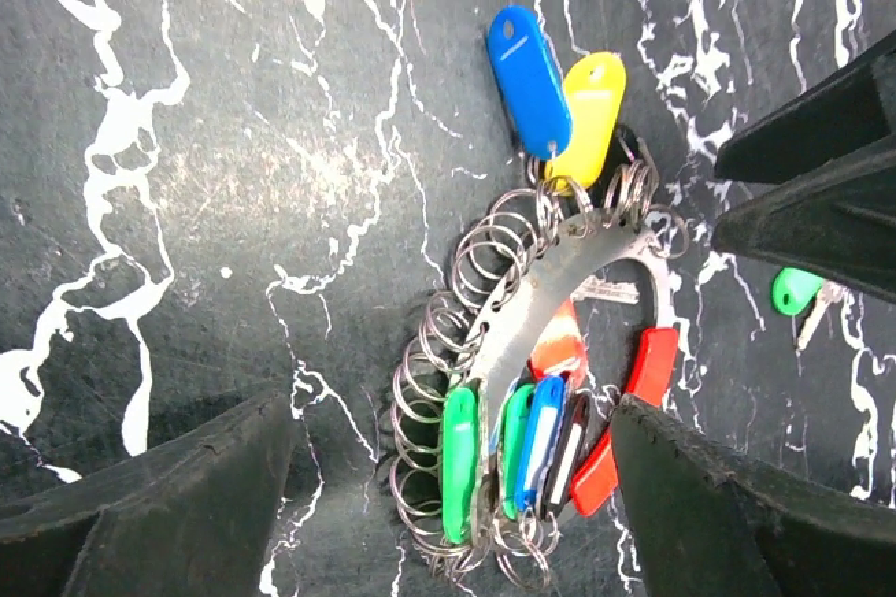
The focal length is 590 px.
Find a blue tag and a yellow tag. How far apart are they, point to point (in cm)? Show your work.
Blue tag: at (528, 78), depth ≈ 18.7 cm
Yellow tag: at (596, 75), depth ≈ 19.0 cm
Gap across the image ≈ 2.3 cm
Depth gap = 19.0 - 18.7 = 0.3 cm
Total distance = sqrt(gap across the image^2 + depth gap^2) = sqrt(2.3^2 + 0.3^2) = 2.3 cm
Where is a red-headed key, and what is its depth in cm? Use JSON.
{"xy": [596, 478], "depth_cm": 22.7}
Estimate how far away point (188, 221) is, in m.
0.159
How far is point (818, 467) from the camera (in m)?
0.307
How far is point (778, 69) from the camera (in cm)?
26.5
